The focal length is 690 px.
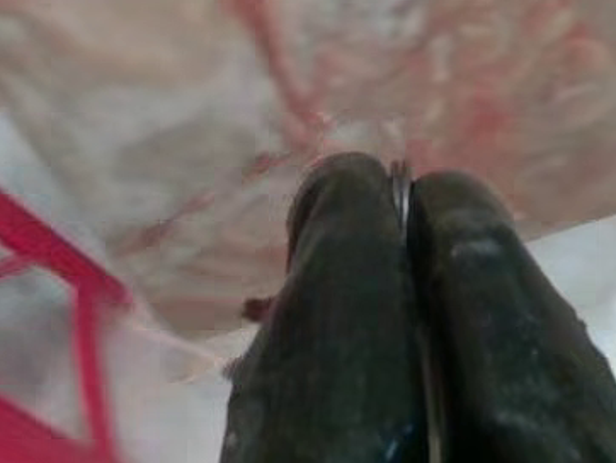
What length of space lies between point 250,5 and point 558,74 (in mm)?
207

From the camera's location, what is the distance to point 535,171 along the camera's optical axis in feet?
1.632

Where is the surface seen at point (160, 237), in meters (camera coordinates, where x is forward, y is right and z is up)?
(0.476, -0.099, -0.004)

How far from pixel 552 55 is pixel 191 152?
0.230 m

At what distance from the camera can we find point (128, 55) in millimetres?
353

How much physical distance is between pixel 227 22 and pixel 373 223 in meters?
0.299

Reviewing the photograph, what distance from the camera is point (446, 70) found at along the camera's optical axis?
0.400 metres

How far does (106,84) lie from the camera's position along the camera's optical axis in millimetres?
366

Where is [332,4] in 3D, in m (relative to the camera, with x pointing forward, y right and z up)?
(0.348, 0.013, 0.118)

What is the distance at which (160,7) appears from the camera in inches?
13.16

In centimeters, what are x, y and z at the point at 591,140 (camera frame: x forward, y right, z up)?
(48.2, 20.8, 6.7)

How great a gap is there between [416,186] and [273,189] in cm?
37.4

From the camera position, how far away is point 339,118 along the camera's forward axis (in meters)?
0.416

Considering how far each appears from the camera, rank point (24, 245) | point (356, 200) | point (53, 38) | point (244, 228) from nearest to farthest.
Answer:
point (356, 200) < point (53, 38) < point (244, 228) < point (24, 245)

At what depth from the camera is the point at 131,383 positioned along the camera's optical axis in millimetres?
849

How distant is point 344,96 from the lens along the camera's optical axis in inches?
15.80

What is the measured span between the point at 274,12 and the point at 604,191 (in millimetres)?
333

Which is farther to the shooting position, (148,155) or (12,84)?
(148,155)

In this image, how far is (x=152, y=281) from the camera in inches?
20.30

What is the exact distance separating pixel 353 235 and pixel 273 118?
1.134 feet

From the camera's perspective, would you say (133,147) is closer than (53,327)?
Yes

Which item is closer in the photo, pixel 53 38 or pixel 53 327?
pixel 53 38

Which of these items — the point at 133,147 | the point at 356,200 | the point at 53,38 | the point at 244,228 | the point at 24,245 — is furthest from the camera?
the point at 24,245
